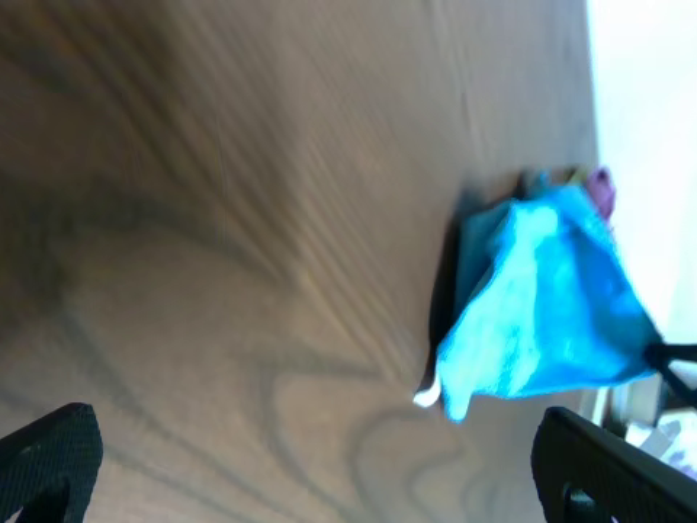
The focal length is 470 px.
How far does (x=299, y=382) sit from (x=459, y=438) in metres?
0.25

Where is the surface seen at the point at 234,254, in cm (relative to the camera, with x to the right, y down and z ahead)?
(-4.4, -0.2, 17.7)

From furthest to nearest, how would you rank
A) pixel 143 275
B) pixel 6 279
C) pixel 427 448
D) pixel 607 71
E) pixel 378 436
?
pixel 607 71, pixel 427 448, pixel 378 436, pixel 143 275, pixel 6 279

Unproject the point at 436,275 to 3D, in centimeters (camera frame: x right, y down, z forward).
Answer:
(5.9, 0.9, 32.6)

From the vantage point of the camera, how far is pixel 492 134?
373mm

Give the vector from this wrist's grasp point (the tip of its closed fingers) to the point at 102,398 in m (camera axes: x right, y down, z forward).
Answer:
(-0.068, 0.009, 0.045)

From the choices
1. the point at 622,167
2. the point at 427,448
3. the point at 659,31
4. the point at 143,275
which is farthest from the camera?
the point at 622,167

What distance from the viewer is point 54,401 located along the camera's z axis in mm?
128

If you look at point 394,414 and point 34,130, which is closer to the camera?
point 34,130

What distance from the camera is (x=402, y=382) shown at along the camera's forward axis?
0.31m

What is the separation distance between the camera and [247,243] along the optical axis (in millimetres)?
181

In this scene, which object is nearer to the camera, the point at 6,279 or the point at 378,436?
the point at 6,279

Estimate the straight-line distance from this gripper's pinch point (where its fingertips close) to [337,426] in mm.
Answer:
167

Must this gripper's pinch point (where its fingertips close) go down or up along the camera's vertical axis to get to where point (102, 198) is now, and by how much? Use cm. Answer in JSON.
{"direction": "up", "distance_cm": 5.2}

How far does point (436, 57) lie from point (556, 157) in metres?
0.31

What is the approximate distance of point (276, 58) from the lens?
0.590 feet

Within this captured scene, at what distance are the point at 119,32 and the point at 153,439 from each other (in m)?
0.13

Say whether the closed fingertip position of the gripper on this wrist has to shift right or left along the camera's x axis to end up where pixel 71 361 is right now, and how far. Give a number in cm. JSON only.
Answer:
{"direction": "left", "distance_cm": 7.2}

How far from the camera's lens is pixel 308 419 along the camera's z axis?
0.23 meters

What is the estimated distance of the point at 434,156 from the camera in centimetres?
30.1

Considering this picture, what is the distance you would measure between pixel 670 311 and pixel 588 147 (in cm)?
69.6

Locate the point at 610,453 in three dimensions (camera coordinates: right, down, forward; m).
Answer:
(0.040, 0.030, 0.075)

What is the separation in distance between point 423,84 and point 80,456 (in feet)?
0.83

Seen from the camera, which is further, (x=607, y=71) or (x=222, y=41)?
(x=607, y=71)

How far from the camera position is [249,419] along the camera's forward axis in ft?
0.64

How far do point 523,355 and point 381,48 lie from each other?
0.27 m

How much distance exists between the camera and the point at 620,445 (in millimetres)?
79
